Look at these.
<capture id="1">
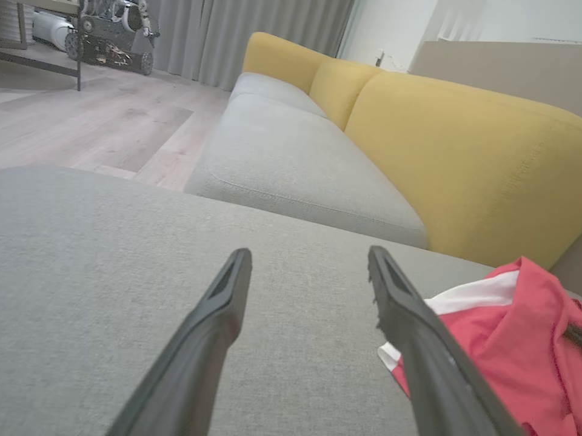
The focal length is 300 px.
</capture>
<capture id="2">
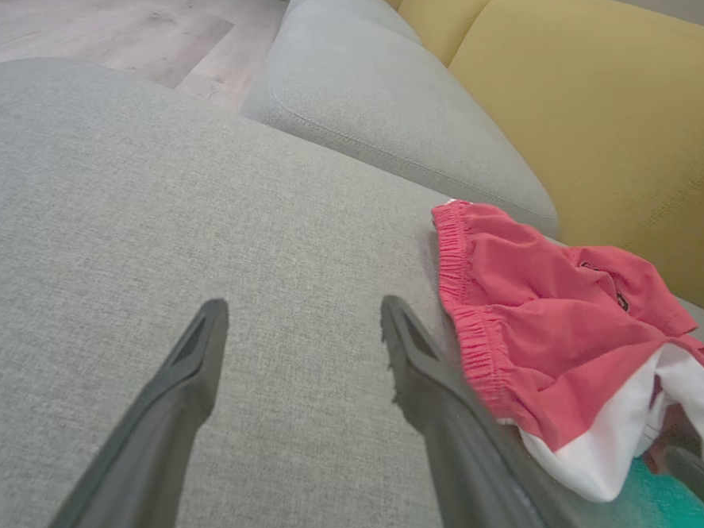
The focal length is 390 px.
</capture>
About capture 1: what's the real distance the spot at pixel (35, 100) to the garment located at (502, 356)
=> 81.4 inches
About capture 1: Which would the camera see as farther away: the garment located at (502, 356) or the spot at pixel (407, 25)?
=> The spot at pixel (407, 25)
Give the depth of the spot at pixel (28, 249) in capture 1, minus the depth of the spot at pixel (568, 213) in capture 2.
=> -19.8 inches
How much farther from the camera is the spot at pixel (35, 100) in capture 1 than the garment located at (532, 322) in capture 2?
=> 51.4 inches
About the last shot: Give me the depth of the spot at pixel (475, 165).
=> 25.6 inches
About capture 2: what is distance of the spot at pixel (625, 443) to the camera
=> 7.6 inches
